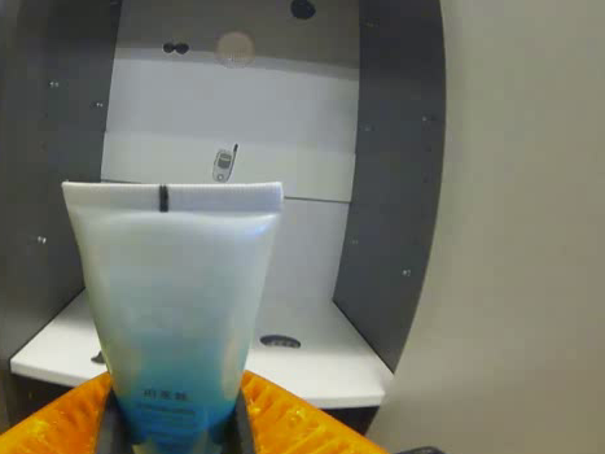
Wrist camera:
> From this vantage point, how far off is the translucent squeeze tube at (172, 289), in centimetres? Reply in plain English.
The estimated depth of the translucent squeeze tube at (172, 289) from the camera is 8.9 cm.
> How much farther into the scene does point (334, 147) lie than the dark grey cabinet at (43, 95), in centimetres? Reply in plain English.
In this image, point (334, 147) is behind the dark grey cabinet at (43, 95) by roughly 28.5 cm.
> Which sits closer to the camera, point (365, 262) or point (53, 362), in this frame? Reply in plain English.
Of point (365, 262) and point (53, 362), the camera is closer to point (53, 362).
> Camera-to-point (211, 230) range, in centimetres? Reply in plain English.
From the lens, point (211, 230) is about 8.5 cm away.
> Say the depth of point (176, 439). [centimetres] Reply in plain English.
Along the camera's viewing axis, point (176, 439) is 10.9 cm out.
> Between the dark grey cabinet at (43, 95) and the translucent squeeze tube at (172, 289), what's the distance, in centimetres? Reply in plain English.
Taking depth into account, the dark grey cabinet at (43, 95) and the translucent squeeze tube at (172, 289) are 32.2 cm apart.
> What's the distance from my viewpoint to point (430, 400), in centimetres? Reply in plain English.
In camera coordinates, point (430, 400) has a depth of 29.5 cm.
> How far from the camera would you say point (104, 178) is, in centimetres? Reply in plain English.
Point (104, 178) is at a depth of 52.3 cm.
